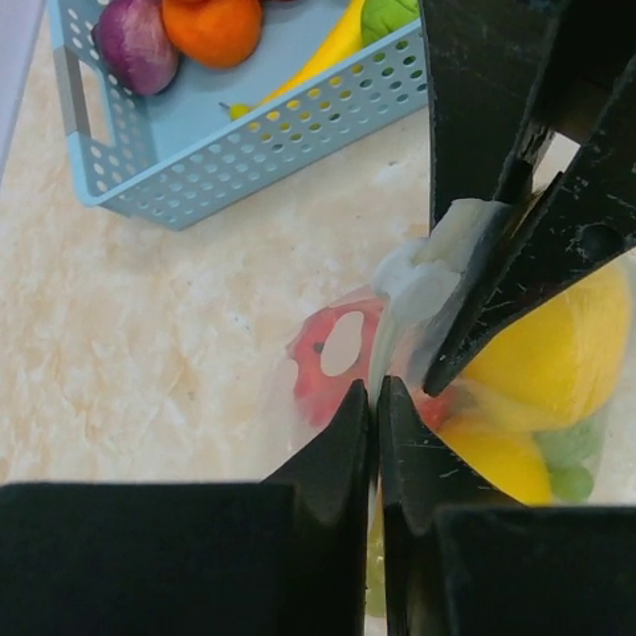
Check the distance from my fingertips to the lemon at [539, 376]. 8.9 centimetres
